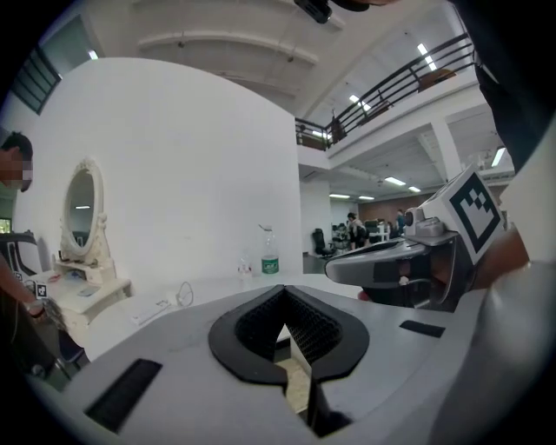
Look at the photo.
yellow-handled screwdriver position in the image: not in this picture
camera range to the point at [314, 247]: 12.7 feet
